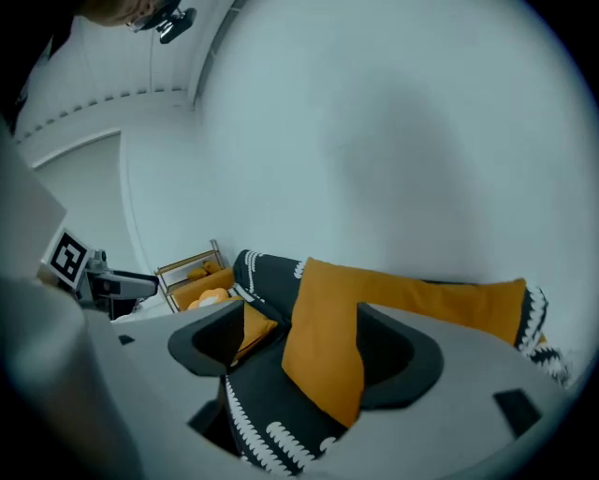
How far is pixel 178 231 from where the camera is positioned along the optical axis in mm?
1302

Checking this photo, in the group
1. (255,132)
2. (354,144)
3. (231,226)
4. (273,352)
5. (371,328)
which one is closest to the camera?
(371,328)

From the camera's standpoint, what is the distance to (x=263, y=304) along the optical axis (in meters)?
0.799

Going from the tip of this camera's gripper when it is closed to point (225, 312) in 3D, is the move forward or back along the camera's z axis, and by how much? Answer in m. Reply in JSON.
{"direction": "back", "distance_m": 0.043}

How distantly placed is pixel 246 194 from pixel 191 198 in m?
1.135

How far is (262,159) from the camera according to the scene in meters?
0.597

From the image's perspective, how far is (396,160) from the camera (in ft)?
0.813

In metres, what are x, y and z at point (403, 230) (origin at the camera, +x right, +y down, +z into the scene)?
(0.238, -0.020, 0.281)

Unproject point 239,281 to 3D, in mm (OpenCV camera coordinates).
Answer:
(-496, 351, 1081)

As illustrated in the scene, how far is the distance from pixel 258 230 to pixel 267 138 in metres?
0.481

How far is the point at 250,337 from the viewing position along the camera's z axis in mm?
448

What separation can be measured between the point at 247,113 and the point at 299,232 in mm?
696

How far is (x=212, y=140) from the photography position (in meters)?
1.055

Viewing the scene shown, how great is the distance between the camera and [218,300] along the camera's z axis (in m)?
0.794

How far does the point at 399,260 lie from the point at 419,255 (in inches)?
2.01

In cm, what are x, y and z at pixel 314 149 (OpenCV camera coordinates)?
(4.6, -27.2, 38.7)

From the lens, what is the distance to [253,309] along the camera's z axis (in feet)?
1.962

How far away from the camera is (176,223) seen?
1.287 meters

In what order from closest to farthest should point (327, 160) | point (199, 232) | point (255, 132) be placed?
point (327, 160) < point (255, 132) < point (199, 232)

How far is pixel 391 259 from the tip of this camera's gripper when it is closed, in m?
0.319

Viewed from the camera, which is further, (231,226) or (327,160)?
(231,226)

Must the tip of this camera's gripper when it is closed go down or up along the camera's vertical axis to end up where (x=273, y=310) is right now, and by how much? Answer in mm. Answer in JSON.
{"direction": "down", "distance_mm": 335}

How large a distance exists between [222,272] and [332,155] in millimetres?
1129

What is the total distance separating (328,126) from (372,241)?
0.341 metres

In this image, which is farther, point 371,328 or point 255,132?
point 255,132

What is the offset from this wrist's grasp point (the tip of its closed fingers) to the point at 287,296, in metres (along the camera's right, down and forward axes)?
(-0.046, 0.204, 0.494)

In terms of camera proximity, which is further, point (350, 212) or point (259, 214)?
point (259, 214)
